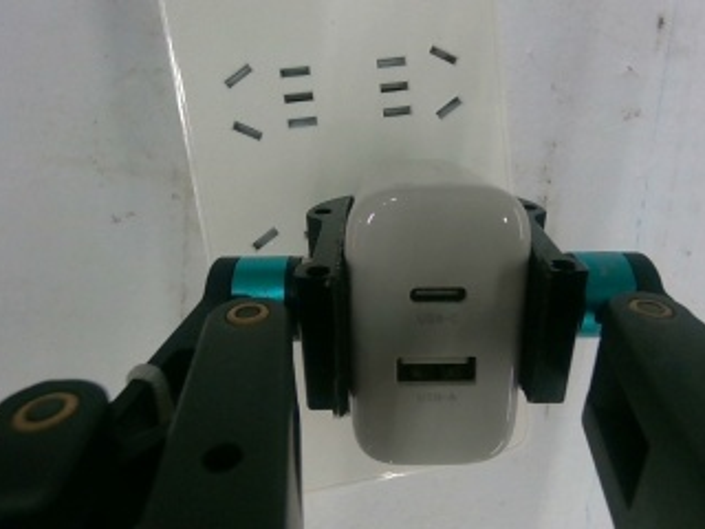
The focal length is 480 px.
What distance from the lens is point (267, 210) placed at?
0.129 metres

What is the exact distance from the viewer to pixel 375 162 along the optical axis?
12.9cm

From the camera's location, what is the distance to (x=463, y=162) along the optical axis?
0.131m

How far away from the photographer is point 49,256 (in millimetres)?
155

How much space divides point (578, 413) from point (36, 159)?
0.204 metres

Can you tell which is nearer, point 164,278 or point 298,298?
point 298,298

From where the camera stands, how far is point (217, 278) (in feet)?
0.303

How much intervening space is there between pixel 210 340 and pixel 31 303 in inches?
4.60

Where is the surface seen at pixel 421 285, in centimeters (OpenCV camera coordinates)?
(1.3, 0.4, 8.8)

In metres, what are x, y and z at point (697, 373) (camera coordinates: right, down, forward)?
(0.045, 0.014, 0.059)

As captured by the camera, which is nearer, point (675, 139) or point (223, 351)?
point (223, 351)

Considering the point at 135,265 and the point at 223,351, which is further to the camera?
the point at 135,265

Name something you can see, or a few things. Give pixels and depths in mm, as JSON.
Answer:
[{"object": "white USB charger", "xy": [435, 325], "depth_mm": 90}]

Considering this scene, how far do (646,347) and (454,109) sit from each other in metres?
0.085

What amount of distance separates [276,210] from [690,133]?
0.497 feet

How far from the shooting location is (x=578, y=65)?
0.159 m

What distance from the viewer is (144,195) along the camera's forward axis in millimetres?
154

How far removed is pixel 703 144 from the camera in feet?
0.547
